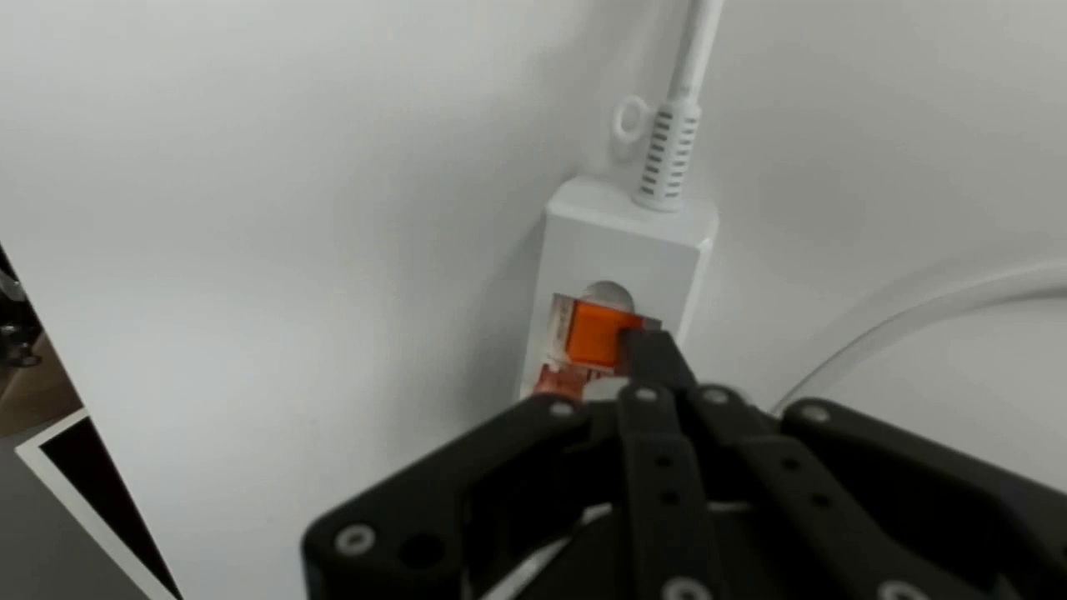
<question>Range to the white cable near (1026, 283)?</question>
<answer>The distance from the camera to the white cable near (1026, 283) is 0.180 metres.</answer>
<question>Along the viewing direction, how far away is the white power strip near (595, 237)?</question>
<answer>The camera sees the white power strip near (595, 237) at a depth of 0.187 metres.</answer>
